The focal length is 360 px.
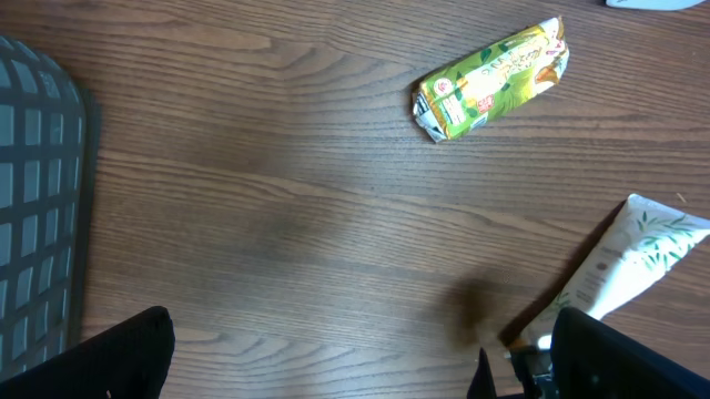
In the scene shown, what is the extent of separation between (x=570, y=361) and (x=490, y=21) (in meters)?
0.333

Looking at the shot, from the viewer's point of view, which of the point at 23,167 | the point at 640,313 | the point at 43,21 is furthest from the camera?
the point at 640,313

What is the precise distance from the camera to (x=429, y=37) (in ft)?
1.083

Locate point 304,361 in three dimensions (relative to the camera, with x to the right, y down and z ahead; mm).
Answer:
(-54, 166, 369)

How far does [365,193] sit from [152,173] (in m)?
0.198

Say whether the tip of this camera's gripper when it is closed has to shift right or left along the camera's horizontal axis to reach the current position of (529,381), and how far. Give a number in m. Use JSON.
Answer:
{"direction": "right", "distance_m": 0.118}

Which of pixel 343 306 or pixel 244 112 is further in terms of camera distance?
pixel 343 306

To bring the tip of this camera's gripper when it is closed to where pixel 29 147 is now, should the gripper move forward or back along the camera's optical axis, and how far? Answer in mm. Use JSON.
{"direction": "forward", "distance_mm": 126}

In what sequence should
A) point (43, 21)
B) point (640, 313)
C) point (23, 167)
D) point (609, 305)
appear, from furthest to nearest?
point (640, 313) > point (609, 305) > point (43, 21) > point (23, 167)

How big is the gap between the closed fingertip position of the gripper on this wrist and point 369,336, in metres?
0.296

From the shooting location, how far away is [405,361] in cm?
37.9

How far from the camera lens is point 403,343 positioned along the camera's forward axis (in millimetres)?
375

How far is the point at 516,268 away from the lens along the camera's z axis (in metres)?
0.372

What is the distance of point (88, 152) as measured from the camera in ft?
1.053

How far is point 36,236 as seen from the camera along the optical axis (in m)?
0.241

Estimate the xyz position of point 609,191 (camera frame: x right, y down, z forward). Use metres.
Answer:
(0.260, -0.010, 0.367)

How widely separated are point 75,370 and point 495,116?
0.325 m

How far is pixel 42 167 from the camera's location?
0.783 feet

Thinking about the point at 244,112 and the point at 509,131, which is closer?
the point at 244,112

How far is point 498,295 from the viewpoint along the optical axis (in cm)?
37.5

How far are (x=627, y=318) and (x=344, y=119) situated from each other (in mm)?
375

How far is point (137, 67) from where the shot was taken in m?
0.314

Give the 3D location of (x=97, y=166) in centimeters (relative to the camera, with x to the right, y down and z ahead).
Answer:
(-23.6, -3.1, 32.5)

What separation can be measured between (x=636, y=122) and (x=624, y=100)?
27mm

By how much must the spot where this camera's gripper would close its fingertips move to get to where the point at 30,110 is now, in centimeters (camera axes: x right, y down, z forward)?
(-20.0, -8.9, 12.4)

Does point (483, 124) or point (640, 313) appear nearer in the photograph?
point (483, 124)

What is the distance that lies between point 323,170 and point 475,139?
5.88 inches
